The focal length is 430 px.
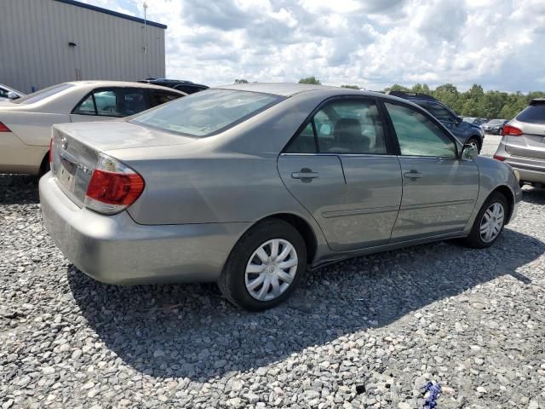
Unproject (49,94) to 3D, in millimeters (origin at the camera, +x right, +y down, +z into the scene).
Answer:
(-2839, -1406, 5516)

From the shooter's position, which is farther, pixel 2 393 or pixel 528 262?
pixel 528 262

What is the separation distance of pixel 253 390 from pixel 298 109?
6.14 ft

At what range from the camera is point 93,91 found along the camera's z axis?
560 centimetres

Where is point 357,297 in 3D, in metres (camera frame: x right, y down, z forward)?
(0.67, 0.73, 3.40)

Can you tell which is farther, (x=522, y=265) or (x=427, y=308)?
(x=522, y=265)

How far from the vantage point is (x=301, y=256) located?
314 centimetres

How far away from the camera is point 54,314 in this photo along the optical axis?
2828mm

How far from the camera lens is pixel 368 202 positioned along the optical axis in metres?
3.39

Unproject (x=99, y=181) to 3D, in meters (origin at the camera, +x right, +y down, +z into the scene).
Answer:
(-0.99, -0.13, 2.47)

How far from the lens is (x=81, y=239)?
8.11ft

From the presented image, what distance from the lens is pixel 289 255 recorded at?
308cm

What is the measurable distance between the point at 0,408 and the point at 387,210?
2846 millimetres

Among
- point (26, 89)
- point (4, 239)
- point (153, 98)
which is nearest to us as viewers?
point (4, 239)

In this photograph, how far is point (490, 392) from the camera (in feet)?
8.06

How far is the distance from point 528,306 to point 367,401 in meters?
2.00

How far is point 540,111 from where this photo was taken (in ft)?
23.5

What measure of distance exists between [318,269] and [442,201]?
1309mm

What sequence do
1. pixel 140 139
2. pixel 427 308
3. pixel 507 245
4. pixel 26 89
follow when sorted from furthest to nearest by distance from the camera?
pixel 26 89
pixel 507 245
pixel 427 308
pixel 140 139

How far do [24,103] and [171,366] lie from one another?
438cm

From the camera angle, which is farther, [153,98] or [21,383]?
[153,98]

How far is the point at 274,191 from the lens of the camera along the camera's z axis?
9.34ft

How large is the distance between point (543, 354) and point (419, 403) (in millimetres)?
1137
